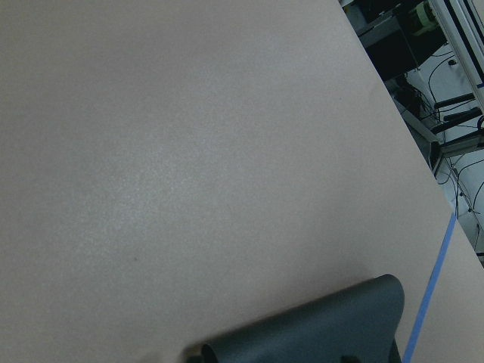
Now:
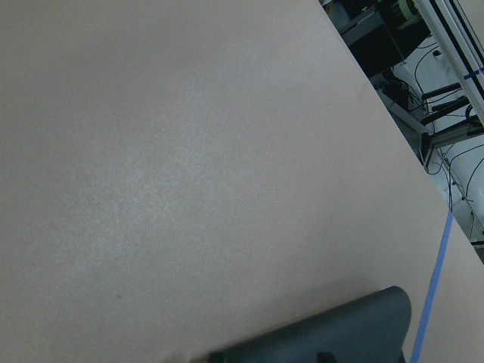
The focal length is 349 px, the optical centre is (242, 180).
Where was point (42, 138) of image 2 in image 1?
[73, 106]
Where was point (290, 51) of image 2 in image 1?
[306, 45]
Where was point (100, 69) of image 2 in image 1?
[128, 47]
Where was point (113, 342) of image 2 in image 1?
[126, 299]
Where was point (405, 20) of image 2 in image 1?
[422, 26]
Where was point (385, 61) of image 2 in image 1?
[399, 67]
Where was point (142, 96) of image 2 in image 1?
[165, 76]
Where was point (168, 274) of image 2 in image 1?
[180, 244]
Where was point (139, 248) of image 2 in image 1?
[155, 216]
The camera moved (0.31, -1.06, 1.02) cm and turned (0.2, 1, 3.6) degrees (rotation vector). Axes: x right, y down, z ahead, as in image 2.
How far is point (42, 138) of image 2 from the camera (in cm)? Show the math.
In image 1: (73, 106)
Lens distortion: small
With the camera's turn undone = (73, 106) rotated by (-0.2, -1, -3.6) degrees = (61, 118)
Parallax in y = 118 - 138 = -20 px
Pixels from centre = 118 - 180 = -62 px
Depth = (focal length * move down - pixels from centre * move ahead) / parallax = (349 * (-1.06) - (-62) * 1.02) / (-20) = (-369.94 - (-63.24)) / (-20) = -306.7 / (-20) = 15.3 cm
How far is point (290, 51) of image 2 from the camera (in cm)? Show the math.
In image 1: (306, 45)
Lens distortion: small
With the camera's turn undone = (306, 45) rotated by (-0.2, -1, -3.6) degrees = (291, 43)
Parallax in y = 43 - 51 = -8 px, too small to triangulate
Depth ≈ 28.4 cm
